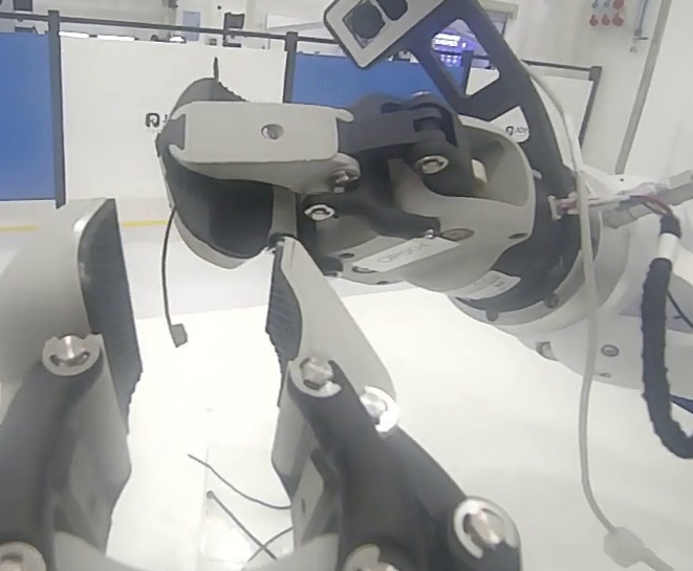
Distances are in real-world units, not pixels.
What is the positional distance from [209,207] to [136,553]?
27.6 cm

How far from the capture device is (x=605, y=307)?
0.765 ft

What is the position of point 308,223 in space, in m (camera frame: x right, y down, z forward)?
(-0.012, -0.021, 0.170)

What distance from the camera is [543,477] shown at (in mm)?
474

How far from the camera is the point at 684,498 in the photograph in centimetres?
48.3

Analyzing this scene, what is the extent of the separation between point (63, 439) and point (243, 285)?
2.35 m

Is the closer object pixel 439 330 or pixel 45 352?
pixel 45 352

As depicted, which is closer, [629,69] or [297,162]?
[297,162]

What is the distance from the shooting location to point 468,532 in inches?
3.13

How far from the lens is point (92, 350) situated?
8.4cm

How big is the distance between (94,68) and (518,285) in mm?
2976

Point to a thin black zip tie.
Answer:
(177, 335)

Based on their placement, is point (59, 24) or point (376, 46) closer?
point (376, 46)

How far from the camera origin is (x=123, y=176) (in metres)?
2.89

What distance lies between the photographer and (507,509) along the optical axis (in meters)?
0.43

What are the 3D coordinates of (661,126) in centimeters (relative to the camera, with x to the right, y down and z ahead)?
(231.4, -119.6, 431.2)

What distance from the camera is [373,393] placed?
0.10m

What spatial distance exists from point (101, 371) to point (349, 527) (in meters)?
0.05
